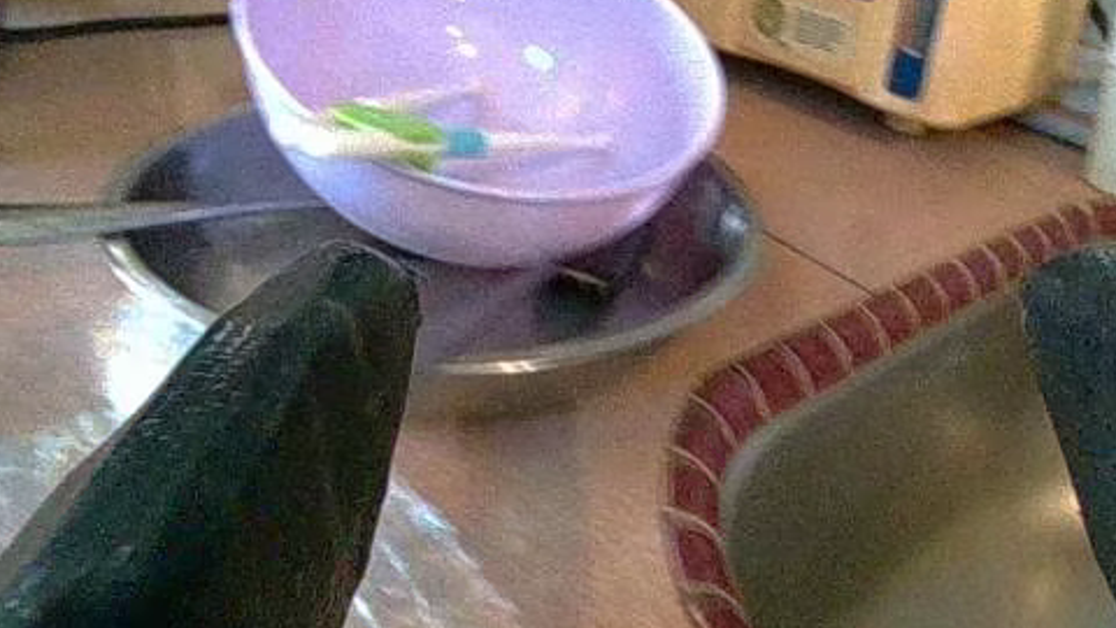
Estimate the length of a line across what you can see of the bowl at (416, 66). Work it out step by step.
Physical size ≈ 13.3 cm
Opposite edges: (230, 0), (692, 165)
Size in the image = √((692 − 230)² + (165 − 0)²) = 491 px
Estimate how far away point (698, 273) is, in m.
0.281
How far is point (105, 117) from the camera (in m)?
0.372
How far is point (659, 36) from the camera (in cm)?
32.4
